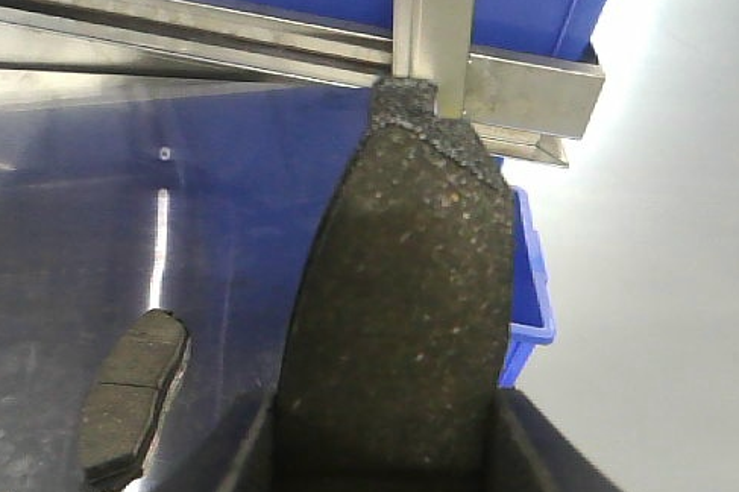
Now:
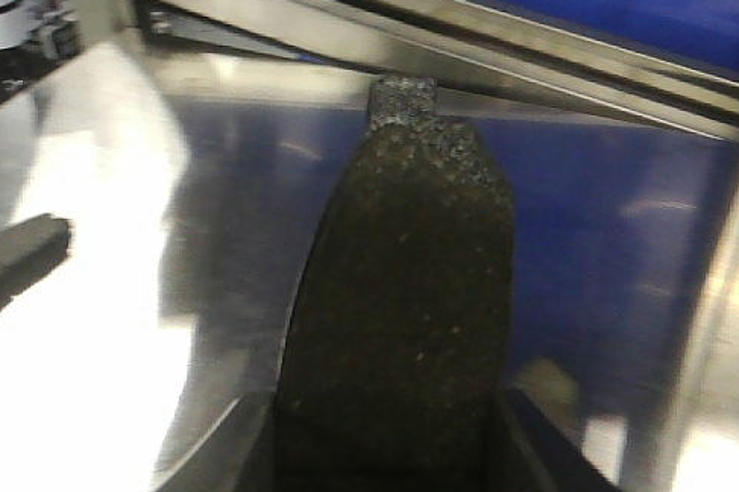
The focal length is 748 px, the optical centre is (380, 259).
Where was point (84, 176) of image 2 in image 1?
out of view
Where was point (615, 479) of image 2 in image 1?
hidden
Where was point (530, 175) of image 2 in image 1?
[177, 144]
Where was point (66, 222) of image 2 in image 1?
out of view
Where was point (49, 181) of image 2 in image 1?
out of view
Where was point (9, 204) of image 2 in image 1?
out of view
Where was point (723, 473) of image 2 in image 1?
hidden
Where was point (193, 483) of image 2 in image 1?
on the gripper
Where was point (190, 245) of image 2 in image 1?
out of view
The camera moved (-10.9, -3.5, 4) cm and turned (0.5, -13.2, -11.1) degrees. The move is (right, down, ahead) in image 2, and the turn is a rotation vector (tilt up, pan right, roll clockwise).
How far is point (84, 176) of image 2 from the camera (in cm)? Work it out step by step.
Same point in image 1: out of view, so can't triangulate
Depth ≈ 52.7 cm
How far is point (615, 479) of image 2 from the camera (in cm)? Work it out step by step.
Same point in image 1: hidden, so can't triangulate
Depth ≈ 35.1 cm
